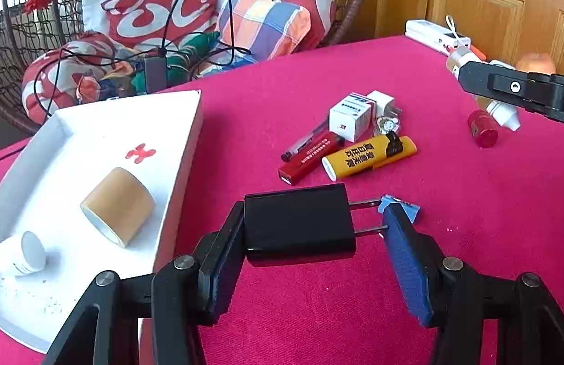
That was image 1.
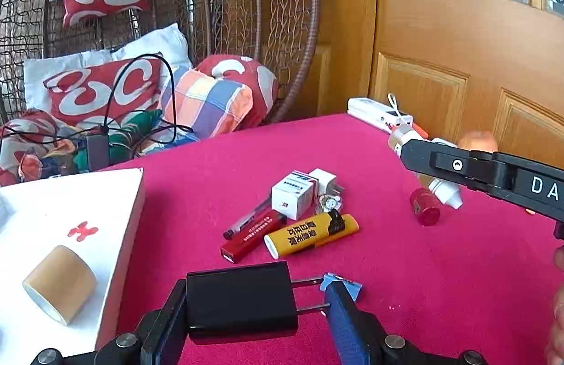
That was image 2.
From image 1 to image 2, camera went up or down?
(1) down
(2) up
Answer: (2)
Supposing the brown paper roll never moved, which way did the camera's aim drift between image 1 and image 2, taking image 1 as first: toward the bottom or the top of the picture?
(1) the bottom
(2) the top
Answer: (2)
